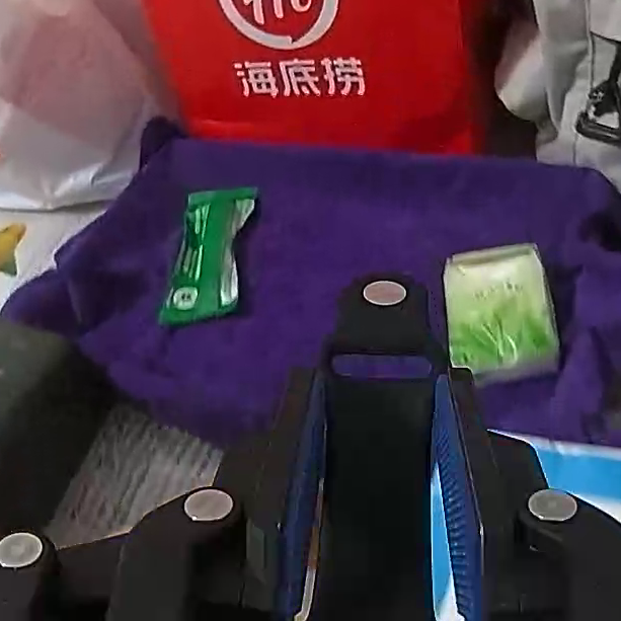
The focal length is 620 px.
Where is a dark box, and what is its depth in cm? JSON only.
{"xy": [10, 427], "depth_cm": 26.2}
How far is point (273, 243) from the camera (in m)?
0.42
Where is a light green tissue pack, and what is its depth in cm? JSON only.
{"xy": [499, 308], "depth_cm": 31.4}
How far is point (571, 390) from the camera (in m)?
0.27
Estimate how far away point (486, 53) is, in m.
0.40
